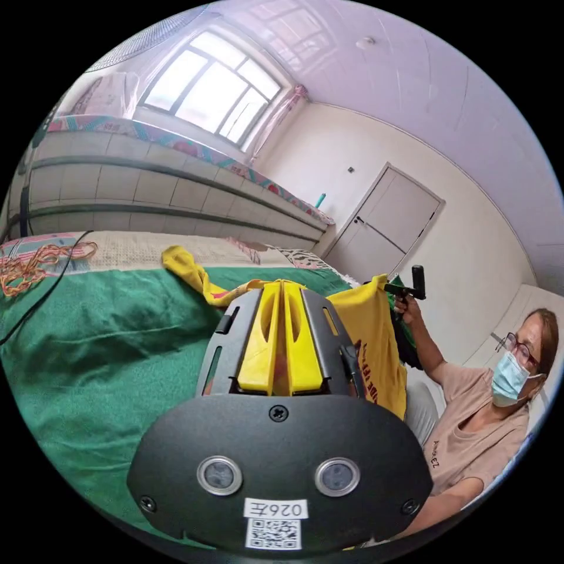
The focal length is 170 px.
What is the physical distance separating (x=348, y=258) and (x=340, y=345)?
2767mm

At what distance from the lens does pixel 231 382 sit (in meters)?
0.06

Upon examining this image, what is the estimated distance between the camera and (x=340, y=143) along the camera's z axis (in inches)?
88.52

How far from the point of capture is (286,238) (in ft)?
6.62

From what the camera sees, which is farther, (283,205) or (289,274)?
(283,205)

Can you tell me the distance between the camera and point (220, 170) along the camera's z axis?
828 mm

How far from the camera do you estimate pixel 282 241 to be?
77.97 inches

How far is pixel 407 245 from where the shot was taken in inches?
82.60

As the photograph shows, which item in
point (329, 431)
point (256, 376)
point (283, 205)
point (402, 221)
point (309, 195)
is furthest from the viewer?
point (309, 195)

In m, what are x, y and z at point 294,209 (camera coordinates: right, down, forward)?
(0.113, -0.844, 1.675)

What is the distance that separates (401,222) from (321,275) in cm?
218.7

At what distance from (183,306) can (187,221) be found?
89.1 centimetres

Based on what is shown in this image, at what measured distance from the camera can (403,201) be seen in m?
2.00

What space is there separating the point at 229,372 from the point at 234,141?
3856mm

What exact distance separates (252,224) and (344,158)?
7.724 ft

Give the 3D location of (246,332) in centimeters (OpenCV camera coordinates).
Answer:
(-2.0, 2.3, 8.4)

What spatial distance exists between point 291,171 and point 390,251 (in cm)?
236.3

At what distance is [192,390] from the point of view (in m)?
0.20

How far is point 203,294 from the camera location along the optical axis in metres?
0.33

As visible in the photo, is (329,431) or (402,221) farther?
(402,221)

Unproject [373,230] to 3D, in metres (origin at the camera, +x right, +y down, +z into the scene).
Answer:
(1.419, -0.907, 2.327)

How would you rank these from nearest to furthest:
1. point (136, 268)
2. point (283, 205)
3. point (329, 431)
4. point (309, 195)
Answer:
point (329, 431) → point (136, 268) → point (283, 205) → point (309, 195)

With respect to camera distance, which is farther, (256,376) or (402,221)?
(402,221)
